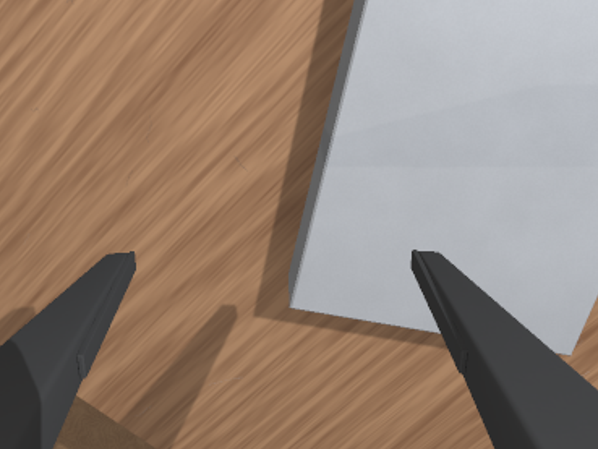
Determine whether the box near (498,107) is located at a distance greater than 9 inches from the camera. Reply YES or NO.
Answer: NO
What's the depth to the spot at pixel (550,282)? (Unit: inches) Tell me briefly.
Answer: 8.5 inches.
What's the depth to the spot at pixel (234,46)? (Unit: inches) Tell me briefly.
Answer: 7.9 inches, roughly.
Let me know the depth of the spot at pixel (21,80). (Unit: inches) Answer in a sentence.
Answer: The depth is 8.0 inches.
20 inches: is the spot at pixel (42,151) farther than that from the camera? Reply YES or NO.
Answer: NO
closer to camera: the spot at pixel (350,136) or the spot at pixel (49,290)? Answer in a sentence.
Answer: It's the spot at pixel (350,136).
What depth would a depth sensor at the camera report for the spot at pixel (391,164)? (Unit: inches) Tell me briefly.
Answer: Close to 7.7 inches.
